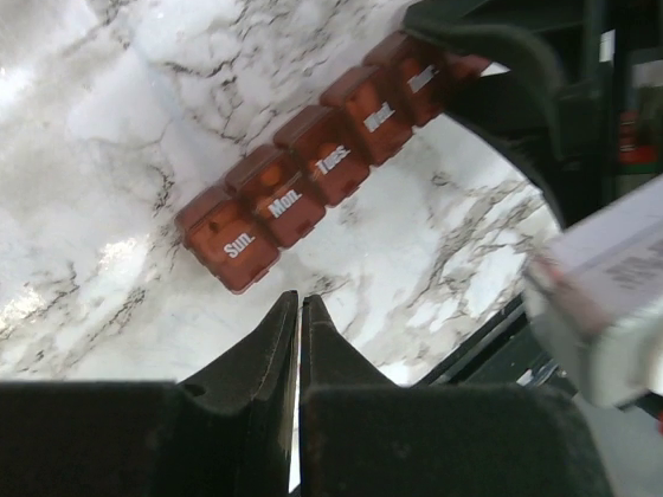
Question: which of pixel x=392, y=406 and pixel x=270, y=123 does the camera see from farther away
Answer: Pixel x=270, y=123.

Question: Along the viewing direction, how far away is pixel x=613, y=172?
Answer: 12.8 centimetres.

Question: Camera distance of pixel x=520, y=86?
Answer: 20.7 centimetres.

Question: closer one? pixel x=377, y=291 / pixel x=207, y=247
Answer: Pixel x=207, y=247.

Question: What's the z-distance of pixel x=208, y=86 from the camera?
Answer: 18.9 centimetres.

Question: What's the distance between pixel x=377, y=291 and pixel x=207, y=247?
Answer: 11.8 centimetres.

